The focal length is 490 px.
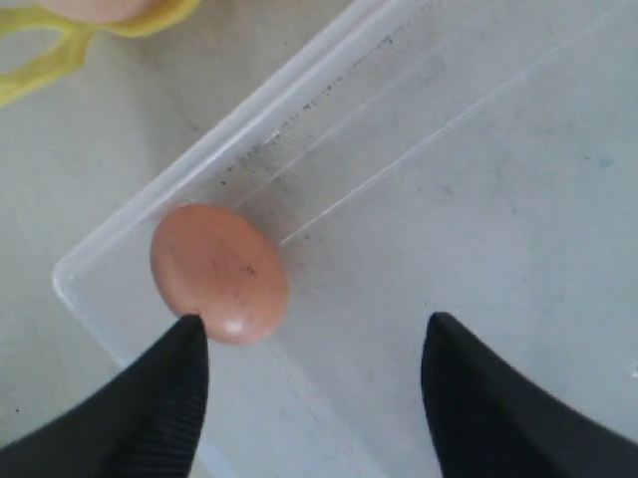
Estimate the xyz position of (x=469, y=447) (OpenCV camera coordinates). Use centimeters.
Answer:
(2.5, 3.8, 8.1)

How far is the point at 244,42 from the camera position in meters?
0.185

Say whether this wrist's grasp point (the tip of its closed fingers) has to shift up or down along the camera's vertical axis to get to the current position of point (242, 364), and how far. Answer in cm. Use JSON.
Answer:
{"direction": "down", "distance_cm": 3.5}

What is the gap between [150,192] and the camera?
0.211 meters

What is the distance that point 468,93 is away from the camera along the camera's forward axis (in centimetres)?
17.4

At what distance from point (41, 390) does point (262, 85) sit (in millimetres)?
198

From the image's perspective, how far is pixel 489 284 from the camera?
19.2cm

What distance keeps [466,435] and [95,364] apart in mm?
213

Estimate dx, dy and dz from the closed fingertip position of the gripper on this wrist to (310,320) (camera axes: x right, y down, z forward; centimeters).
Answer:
(-0.3, 1.2, 9.2)

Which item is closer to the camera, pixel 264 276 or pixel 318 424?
pixel 264 276

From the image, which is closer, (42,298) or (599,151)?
(599,151)

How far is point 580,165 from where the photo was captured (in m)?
0.174

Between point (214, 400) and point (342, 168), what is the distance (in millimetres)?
129

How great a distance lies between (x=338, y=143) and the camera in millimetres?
188

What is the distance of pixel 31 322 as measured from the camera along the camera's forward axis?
0.245 metres

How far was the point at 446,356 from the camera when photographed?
0.314 feet

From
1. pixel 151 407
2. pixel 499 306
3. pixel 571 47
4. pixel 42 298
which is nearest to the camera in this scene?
pixel 151 407

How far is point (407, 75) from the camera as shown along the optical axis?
177 millimetres

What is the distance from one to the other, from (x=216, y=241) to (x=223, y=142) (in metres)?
0.048

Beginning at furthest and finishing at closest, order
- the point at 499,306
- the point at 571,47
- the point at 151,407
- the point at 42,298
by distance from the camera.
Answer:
the point at 42,298 → the point at 499,306 → the point at 571,47 → the point at 151,407

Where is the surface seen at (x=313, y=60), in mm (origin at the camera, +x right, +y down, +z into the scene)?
(-2, -58, 182)

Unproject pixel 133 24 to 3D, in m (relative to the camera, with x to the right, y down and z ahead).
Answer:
(-0.056, -0.059, 0.151)

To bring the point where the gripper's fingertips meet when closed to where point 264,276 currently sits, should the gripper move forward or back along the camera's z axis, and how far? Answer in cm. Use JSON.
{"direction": "forward", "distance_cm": 5.2}

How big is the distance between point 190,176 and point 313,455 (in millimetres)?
141

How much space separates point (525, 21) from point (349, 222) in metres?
0.093

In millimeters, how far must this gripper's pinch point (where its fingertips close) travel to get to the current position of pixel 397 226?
84
